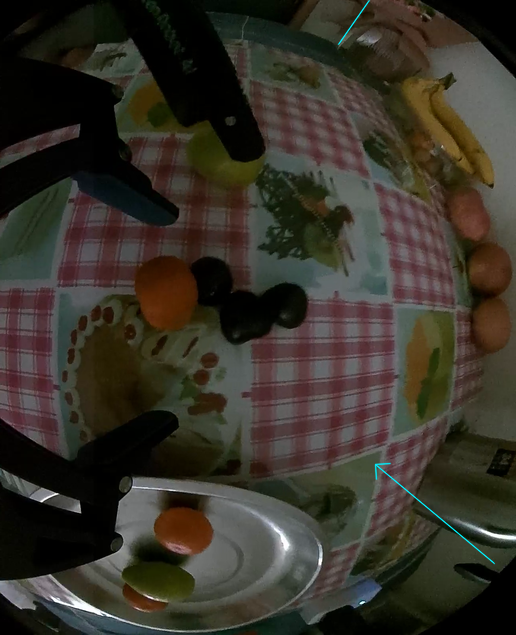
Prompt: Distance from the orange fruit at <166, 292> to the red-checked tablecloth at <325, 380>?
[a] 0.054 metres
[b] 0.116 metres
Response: b

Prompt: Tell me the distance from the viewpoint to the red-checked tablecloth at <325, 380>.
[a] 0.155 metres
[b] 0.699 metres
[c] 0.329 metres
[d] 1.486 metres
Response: a

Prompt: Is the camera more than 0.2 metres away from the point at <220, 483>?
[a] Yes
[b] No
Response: b

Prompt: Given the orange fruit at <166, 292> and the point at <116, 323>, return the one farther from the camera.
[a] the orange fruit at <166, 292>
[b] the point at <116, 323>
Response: b

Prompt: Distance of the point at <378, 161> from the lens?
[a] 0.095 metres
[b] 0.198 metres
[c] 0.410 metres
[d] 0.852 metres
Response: b

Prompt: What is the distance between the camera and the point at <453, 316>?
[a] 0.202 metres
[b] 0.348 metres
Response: a

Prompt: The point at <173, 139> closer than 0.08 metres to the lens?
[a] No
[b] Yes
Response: a

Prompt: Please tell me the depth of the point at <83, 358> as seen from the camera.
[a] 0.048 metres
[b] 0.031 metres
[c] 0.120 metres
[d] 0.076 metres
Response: c

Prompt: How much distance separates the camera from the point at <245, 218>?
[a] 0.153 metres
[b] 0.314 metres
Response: a

